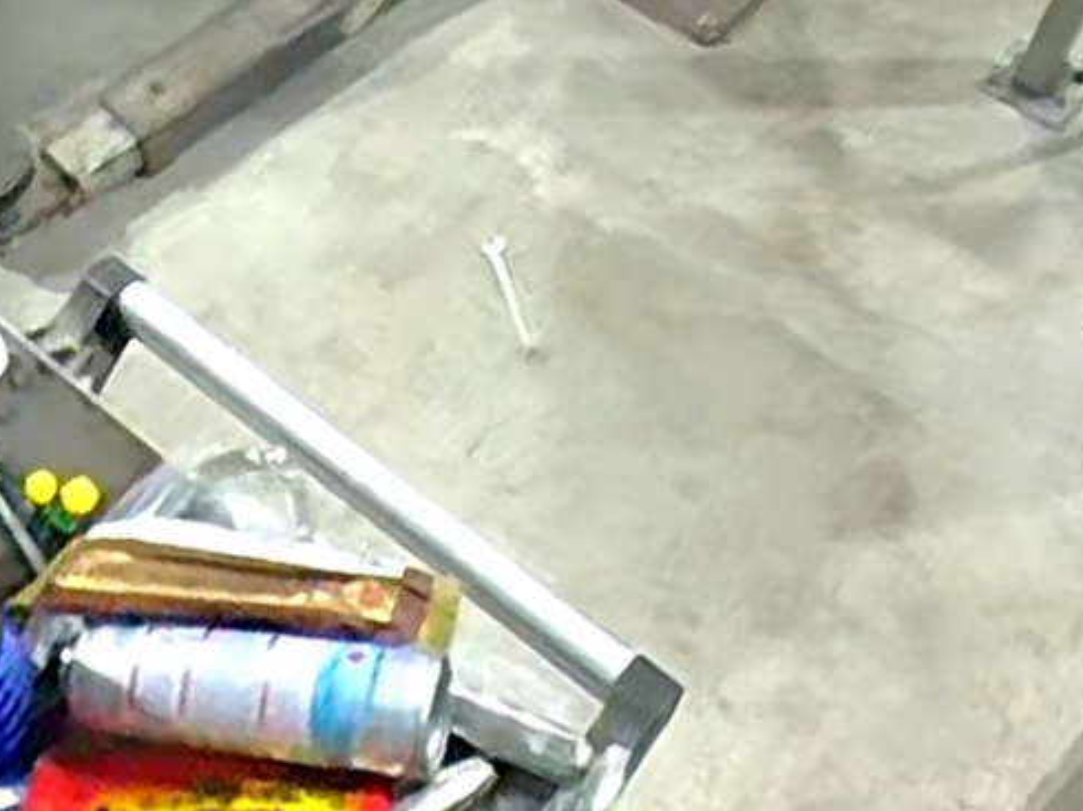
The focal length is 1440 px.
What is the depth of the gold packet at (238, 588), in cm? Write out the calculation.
Edge pixels: (37, 574), (457, 613)
Real span ~ 19.1 cm
Apparent span = sqrt((457 - 37)**2 + (613 - 574)**2) = 422 px
Depth = focal length * real span / apparent span = 1440 * 19.1 / 422 = 65.2 cm
